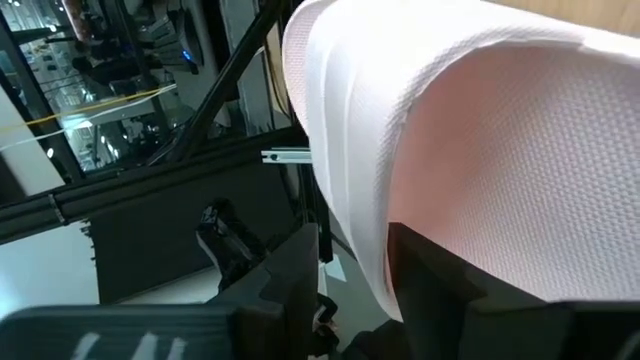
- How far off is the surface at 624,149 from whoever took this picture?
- 9.7 centimeters
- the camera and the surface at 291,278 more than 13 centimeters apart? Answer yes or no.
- No
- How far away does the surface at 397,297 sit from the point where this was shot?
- 9.5 centimeters
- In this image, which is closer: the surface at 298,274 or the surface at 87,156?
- The surface at 298,274
